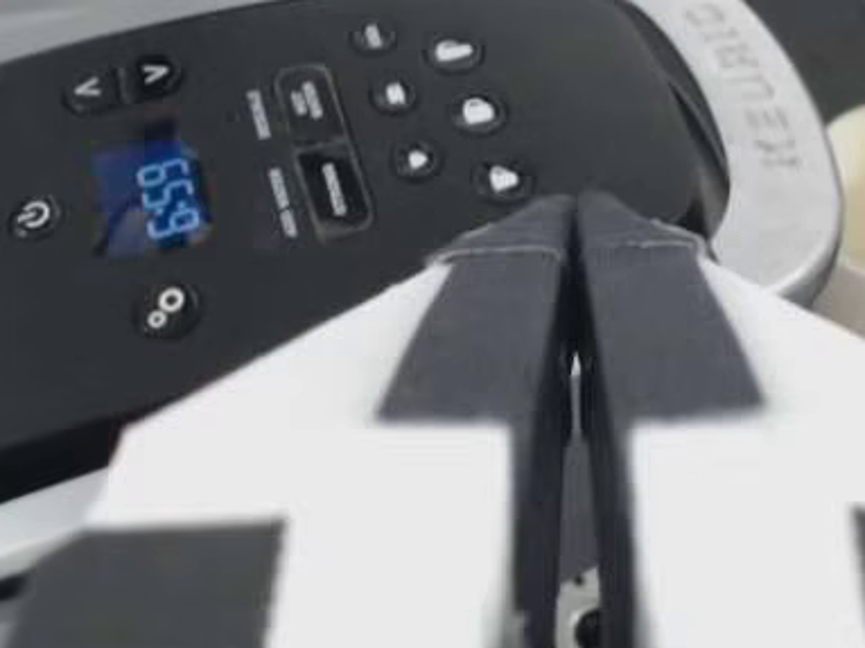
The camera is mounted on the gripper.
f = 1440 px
* **the blue display grip opening:** 0.018m
* **the blue display depth value:** 0.248m
